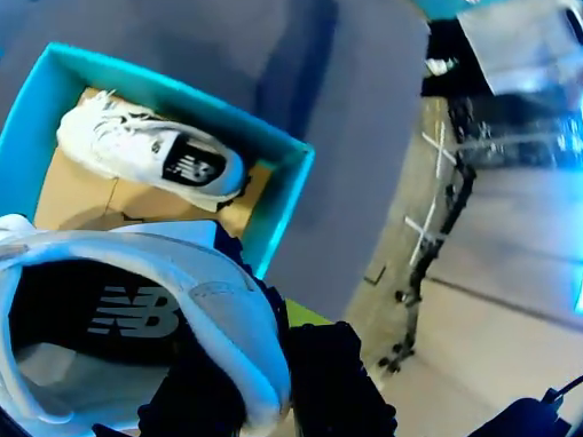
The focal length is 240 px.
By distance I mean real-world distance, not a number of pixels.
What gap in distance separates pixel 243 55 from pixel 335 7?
0.270 meters

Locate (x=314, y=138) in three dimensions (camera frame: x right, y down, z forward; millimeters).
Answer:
(39, -130, 383)

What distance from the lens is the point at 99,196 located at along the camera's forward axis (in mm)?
278

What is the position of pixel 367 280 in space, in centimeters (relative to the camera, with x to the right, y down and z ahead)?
(46.1, 37.7, 138.6)

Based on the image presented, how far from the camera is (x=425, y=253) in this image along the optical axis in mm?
1520

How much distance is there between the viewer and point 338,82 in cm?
39.0

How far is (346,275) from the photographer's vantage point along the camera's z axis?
424 millimetres

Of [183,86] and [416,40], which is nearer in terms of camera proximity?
[183,86]

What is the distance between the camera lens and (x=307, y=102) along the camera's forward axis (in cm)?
37.4

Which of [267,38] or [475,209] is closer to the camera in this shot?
[267,38]

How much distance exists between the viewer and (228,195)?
249 millimetres

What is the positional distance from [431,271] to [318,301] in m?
1.327

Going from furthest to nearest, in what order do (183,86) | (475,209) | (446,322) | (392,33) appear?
1. (475,209)
2. (446,322)
3. (392,33)
4. (183,86)

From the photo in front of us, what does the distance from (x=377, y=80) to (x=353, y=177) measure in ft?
0.729

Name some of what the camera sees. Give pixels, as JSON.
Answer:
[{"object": "white sneaker", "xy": [214, 307]}]

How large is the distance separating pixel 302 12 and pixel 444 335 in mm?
1700

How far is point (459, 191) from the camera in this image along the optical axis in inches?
64.38

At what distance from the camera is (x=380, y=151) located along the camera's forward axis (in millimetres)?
428
